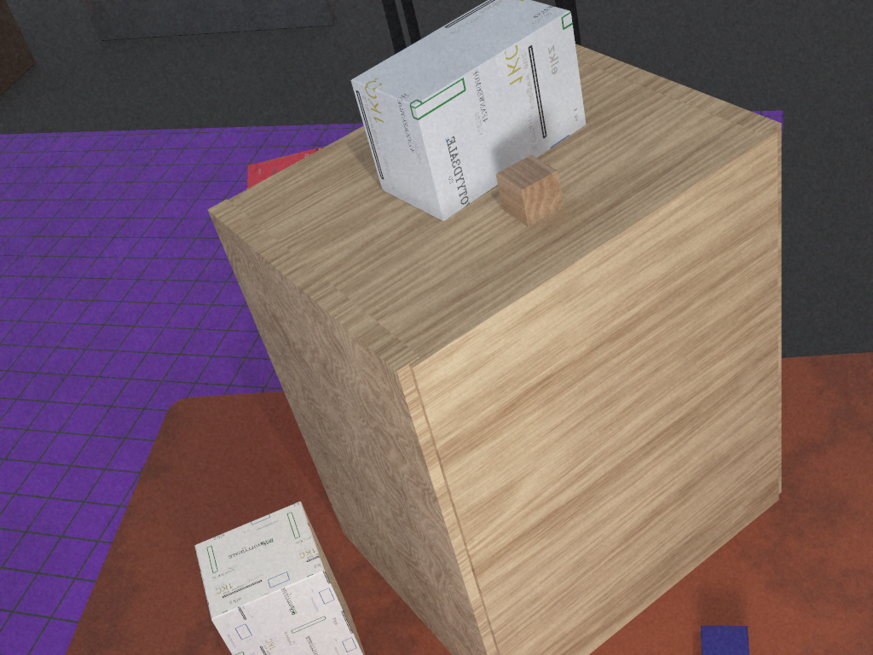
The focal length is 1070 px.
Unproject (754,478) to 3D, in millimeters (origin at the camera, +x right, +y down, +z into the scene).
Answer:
(233, 111, 787)

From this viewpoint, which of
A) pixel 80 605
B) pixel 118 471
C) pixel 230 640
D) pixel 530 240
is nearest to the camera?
pixel 530 240

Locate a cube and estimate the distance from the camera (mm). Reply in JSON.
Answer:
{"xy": [529, 190], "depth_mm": 582}

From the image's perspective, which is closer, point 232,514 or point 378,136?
point 378,136

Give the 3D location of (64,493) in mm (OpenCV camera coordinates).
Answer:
(-346, 154, 999)

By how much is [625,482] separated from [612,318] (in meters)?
0.14

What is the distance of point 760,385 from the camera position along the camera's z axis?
732mm

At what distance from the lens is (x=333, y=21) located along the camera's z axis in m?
3.27

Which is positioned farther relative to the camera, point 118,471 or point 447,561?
point 118,471

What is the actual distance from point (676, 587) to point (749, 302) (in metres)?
0.23

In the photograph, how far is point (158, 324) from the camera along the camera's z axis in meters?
1.17

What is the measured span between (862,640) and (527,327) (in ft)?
1.18

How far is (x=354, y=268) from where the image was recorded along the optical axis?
1.969 feet

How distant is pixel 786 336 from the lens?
1.89 m

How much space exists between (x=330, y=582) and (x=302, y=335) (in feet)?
0.57

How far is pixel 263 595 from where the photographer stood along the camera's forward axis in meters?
0.69

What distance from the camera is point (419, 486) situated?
1.991 feet

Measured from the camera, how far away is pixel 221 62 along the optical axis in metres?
3.24
